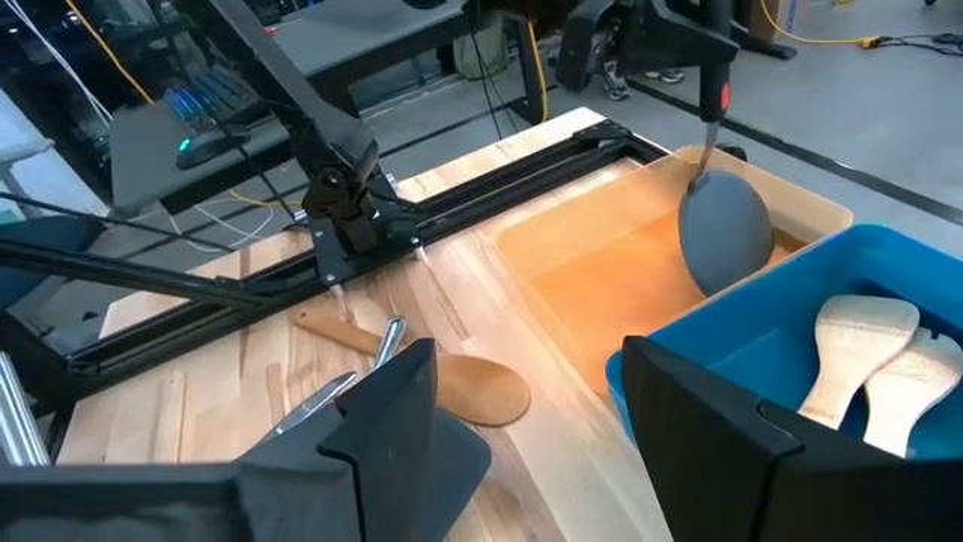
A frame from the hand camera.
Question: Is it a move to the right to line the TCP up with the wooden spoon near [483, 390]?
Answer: no

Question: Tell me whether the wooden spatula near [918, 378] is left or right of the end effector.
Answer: right

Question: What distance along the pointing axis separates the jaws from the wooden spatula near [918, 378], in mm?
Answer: 185 millimeters

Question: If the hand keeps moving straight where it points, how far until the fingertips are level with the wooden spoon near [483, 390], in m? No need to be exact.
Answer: 0.26 meters

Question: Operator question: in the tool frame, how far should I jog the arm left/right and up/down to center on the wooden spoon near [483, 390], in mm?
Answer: left by 17 millimeters, down by 191 millimeters

